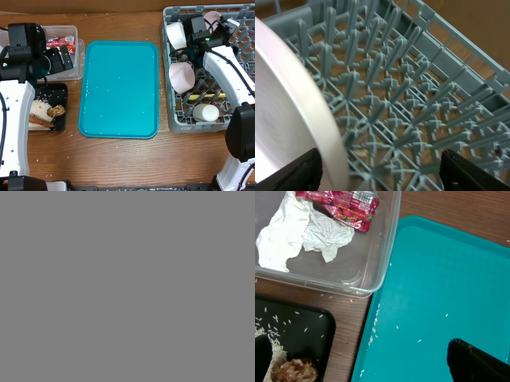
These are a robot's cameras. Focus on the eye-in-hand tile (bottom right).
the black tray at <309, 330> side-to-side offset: left 8.5 cm
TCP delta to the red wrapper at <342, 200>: left 3.0 cm, up 5.6 cm, forward 26.7 cm
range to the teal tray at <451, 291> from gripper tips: 31.2 cm
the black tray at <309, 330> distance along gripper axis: 16.7 cm
